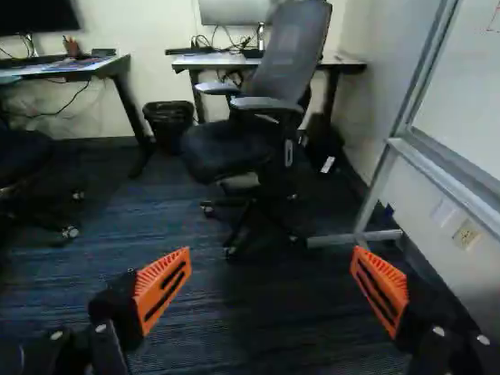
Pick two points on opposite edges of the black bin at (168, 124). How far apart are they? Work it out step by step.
Real size ≈ 41.3 cm
Opposite edges: (168, 101), (168, 152)
Apparent size = 152 - 101 = 51 px
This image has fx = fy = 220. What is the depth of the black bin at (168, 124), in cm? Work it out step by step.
Depth = focal length * real size / apparent size = 220 * 41.3 / 51 = 178.2 cm
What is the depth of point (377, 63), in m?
1.344
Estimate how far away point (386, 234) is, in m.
1.179
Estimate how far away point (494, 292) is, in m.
0.747
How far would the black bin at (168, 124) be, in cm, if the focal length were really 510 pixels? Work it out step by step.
Depth = focal length * real size / apparent size = 510 * 41.3 / 51 = 413.0 cm
